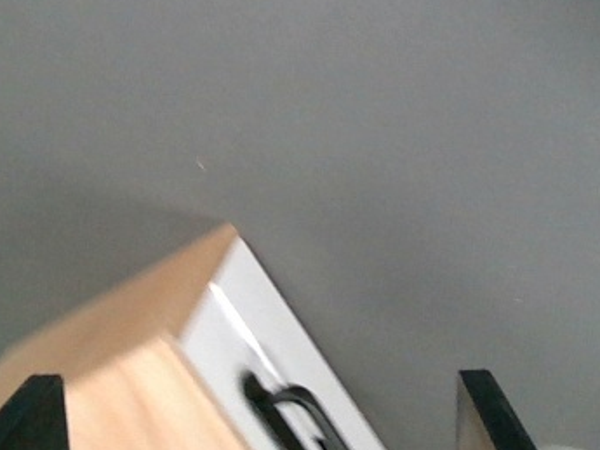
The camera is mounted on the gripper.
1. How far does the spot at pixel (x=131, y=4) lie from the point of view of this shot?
0.533 meters
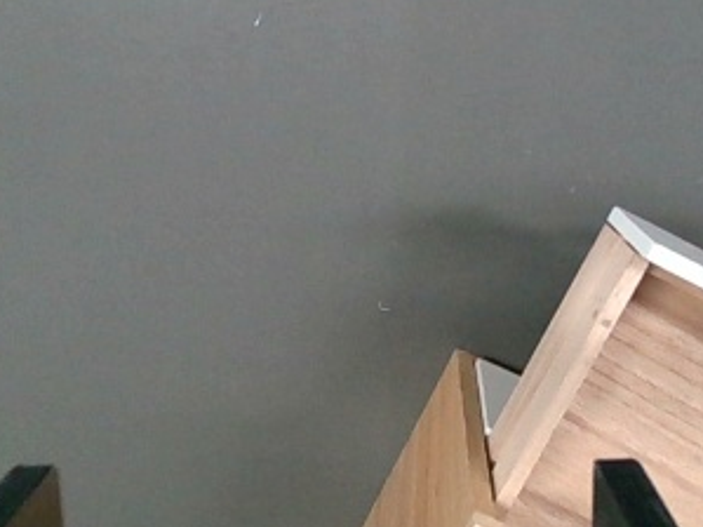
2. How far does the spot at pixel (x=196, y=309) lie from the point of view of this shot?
0.627 meters
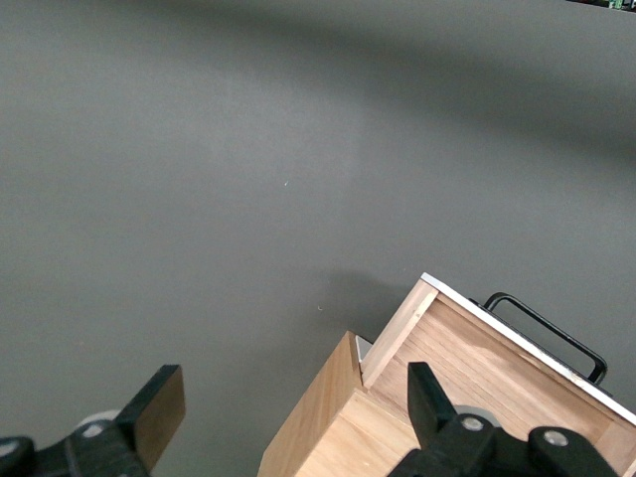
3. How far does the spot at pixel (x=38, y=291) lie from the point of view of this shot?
0.630 meters
